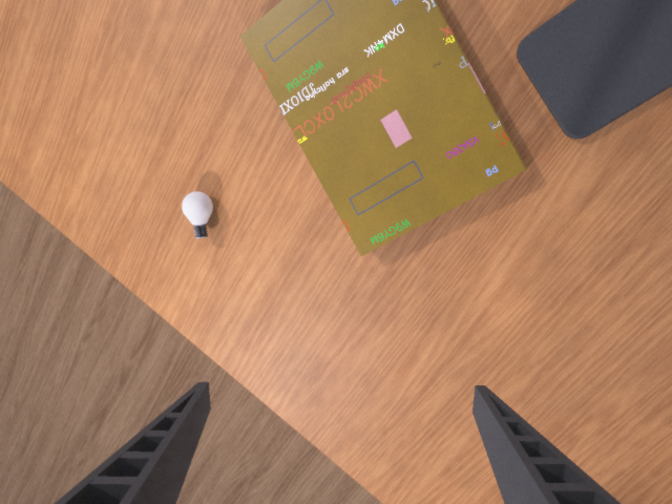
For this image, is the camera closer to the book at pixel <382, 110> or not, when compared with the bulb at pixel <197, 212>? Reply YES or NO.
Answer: YES
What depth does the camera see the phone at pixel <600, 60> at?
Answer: Approximately 0.296 m.
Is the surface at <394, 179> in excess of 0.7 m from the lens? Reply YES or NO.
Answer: NO
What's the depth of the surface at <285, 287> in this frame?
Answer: The depth is 0.412 m.
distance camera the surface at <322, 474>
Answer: Somewhere near 1.190 m.
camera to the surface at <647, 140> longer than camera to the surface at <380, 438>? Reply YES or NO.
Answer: NO
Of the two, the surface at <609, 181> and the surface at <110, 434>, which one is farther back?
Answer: The surface at <110, 434> lies farther out.
